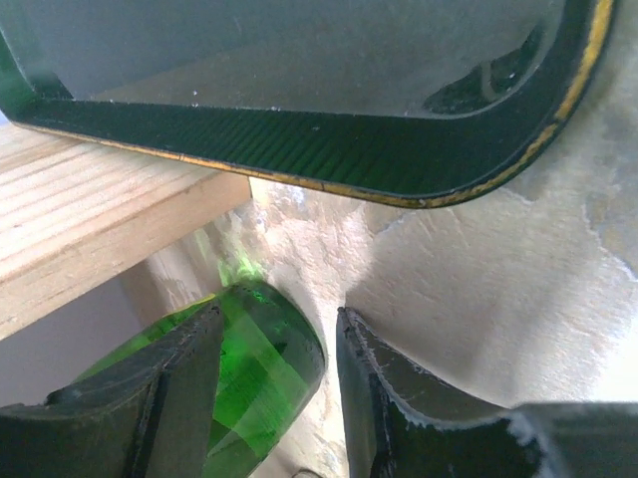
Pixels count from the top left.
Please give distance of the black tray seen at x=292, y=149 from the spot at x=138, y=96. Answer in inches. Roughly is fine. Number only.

4

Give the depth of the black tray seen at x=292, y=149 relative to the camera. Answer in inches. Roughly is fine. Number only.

4

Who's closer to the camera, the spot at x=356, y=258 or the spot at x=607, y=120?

spot at x=607, y=120

